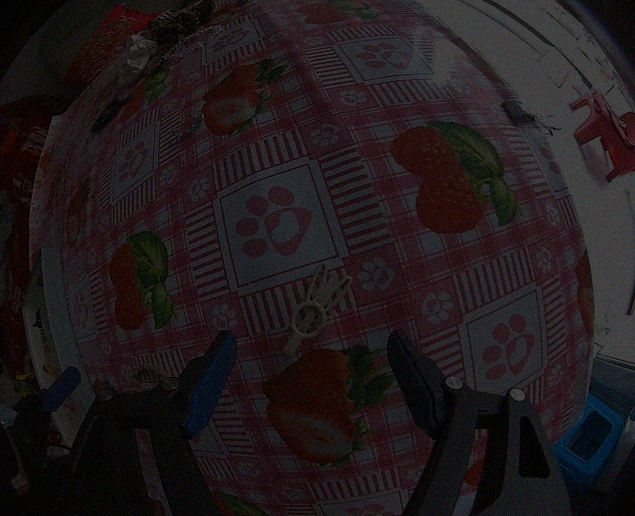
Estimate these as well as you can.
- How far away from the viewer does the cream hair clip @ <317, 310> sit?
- 13.5 centimeters
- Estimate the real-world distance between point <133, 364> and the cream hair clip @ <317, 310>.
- 17.6 centimeters
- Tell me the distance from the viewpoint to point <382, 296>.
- 13.3 centimeters
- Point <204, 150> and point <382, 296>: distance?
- 16.6 centimeters
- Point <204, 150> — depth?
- 16.1 centimeters
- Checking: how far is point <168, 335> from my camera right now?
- 15.7 centimeters
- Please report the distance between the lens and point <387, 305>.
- 13.3 centimeters
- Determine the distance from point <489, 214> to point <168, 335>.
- 24.1 centimeters
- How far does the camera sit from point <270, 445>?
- 13.9 centimeters
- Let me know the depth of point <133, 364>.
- 16.4 centimeters
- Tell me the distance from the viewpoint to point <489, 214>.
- 12.4 centimeters
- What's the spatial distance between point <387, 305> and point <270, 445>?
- 12.6 centimeters
